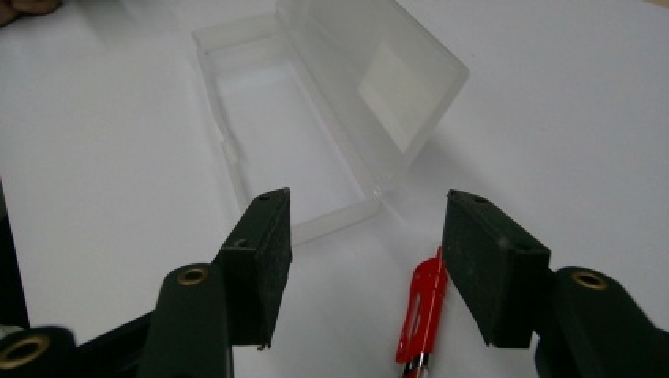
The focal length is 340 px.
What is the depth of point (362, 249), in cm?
18.2
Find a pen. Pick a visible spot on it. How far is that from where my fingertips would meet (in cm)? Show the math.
Where the fingertips would meet: pixel (361, 208), depth ≈ 11.2 cm
Pen: pixel (422, 309), depth ≈ 15.3 cm
Forward = object depth - fingertip depth = 15.3 - 11.2 = 4.1 cm
Right of the fingertips ≈ 3.1 cm
Down from the fingertips ≈ 4.8 cm
Straight-line distance = sqrt(forward^2 + right^2 + down^2) = sqrt(4.1^2 + 3.1^2 + 4.8^2) = 7.0 cm
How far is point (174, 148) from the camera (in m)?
0.232
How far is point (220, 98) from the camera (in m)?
0.260
